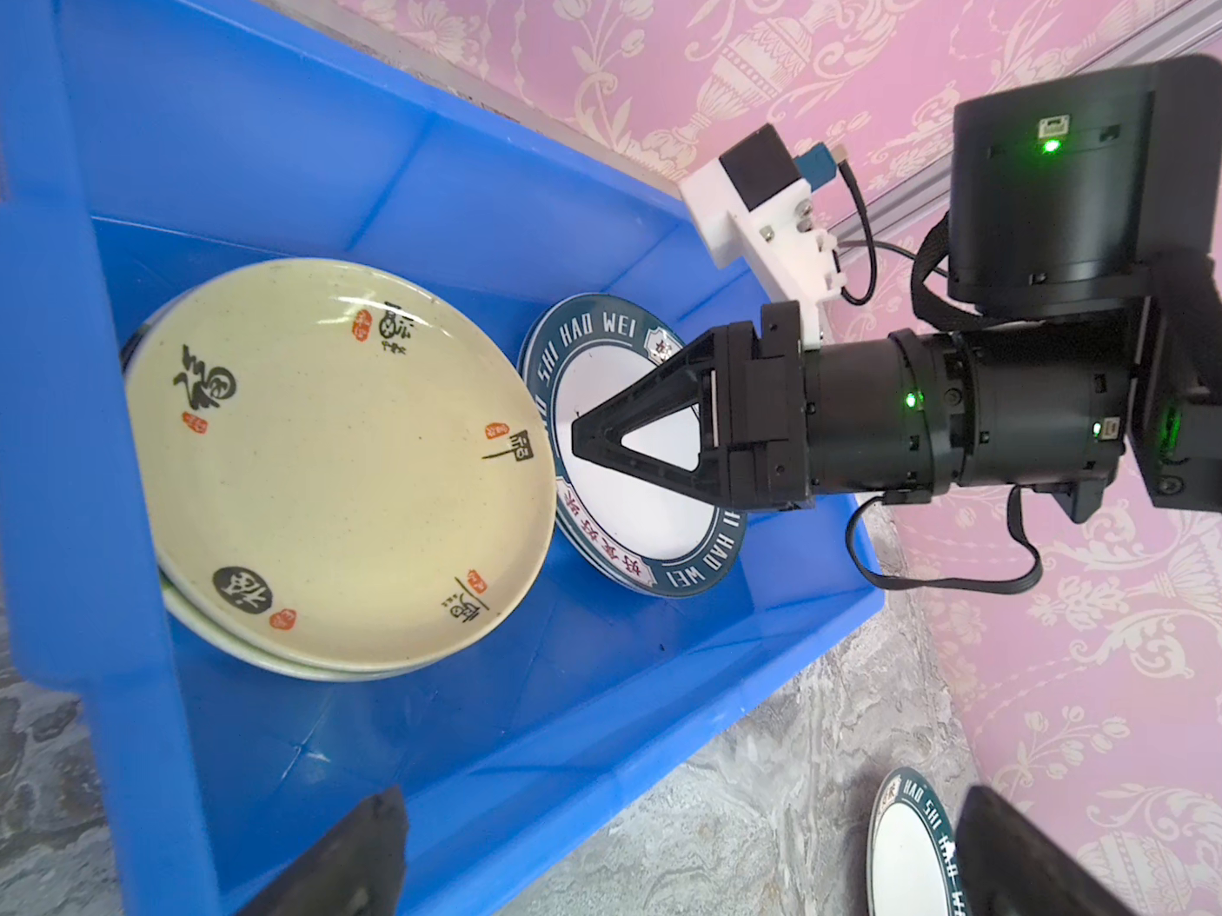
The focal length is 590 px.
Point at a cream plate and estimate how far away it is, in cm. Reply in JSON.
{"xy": [348, 464], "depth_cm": 22.9}
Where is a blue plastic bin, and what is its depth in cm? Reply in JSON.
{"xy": [203, 142], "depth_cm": 18.8}
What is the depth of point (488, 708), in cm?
25.5
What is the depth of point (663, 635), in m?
0.347
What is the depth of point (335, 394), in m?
0.232
